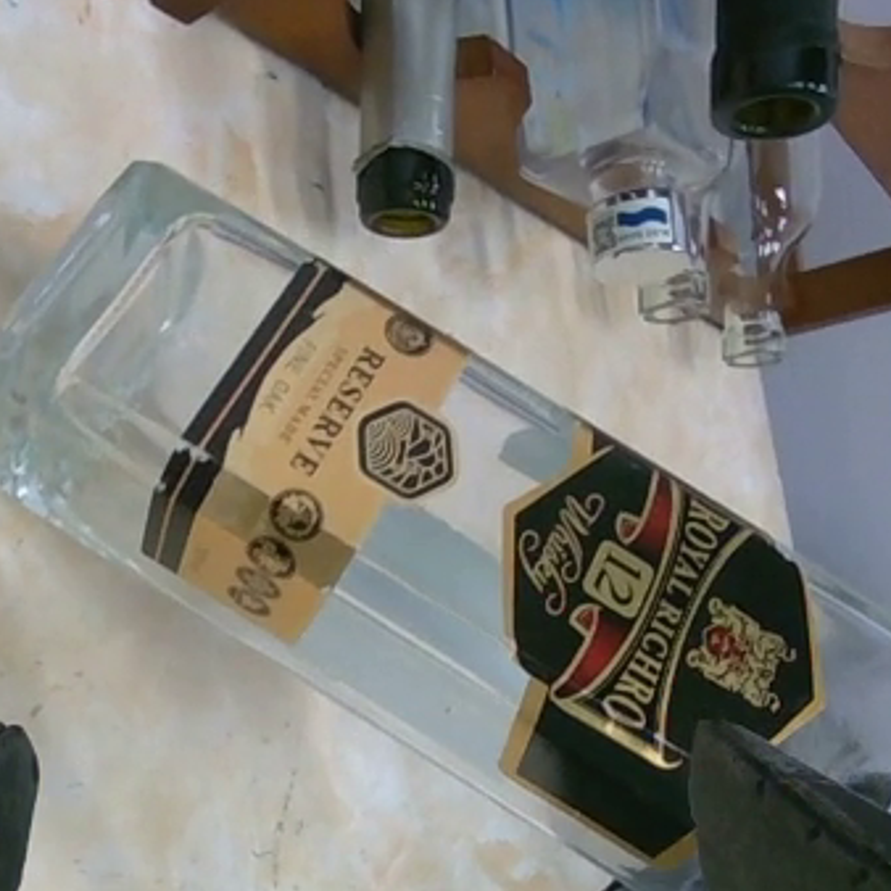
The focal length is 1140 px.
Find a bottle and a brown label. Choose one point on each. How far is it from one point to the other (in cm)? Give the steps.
Bottle: at (243, 423), depth ≈ 20.4 cm
Brown label: at (320, 436), depth ≈ 20.5 cm
Gap across the image ≈ 1.4 cm
Depth gap = 20.5 - 20.4 = 0.1 cm
Total distance = √(gap across the image² + depth gap²) = √(1.4² + 0.1²) = 1.4 cm
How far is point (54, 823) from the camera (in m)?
0.252
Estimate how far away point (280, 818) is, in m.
0.309
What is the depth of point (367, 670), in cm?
21.7
